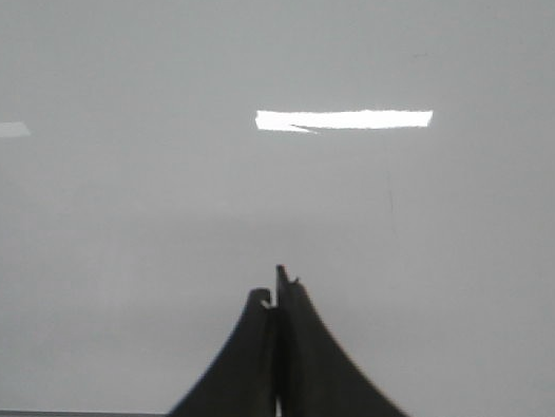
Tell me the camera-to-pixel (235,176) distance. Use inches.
About 13.9 in

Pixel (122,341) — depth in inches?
About 14.4 in

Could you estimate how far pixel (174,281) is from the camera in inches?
About 14.2 in

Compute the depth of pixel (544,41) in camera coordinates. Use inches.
About 13.2 in

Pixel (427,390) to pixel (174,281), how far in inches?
About 7.3 in

